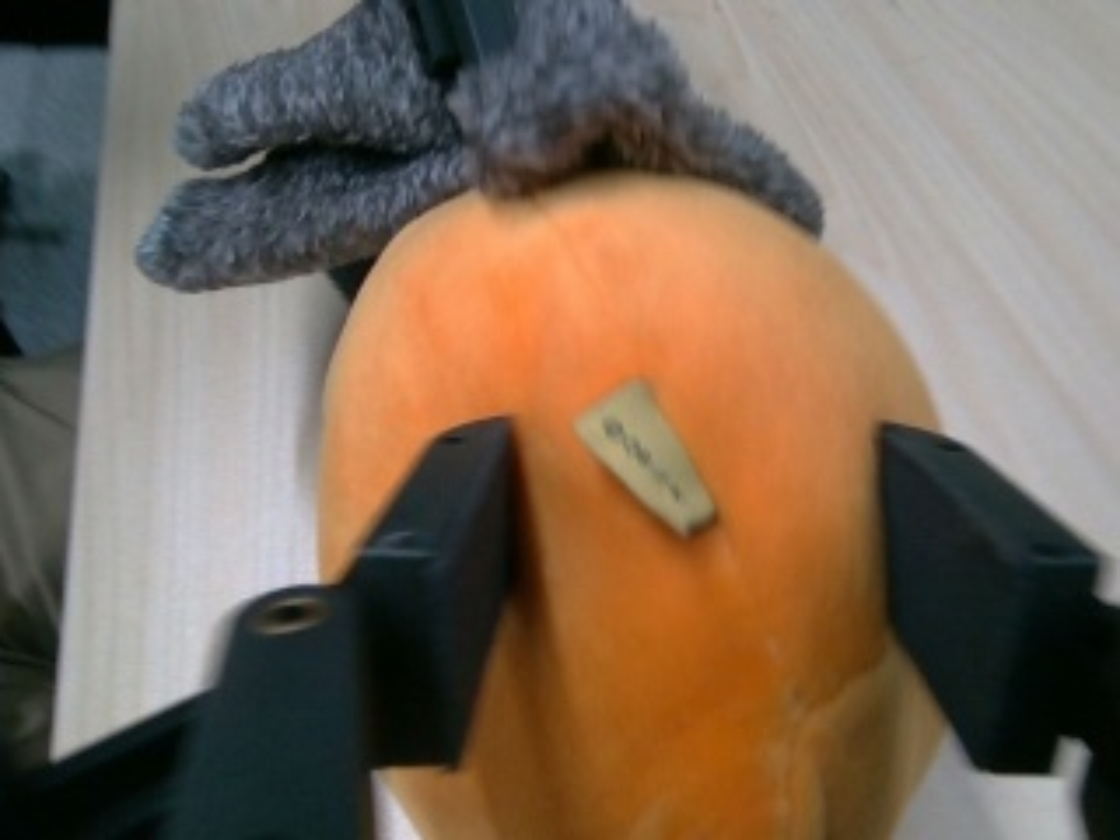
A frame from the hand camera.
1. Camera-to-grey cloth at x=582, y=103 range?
The camera is 4.8 in from the grey cloth at x=582, y=103.
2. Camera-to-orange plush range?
The camera is 3.2 in from the orange plush.
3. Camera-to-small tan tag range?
The camera is 3.4 in from the small tan tag.
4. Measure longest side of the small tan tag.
I'd say 0.7 in.
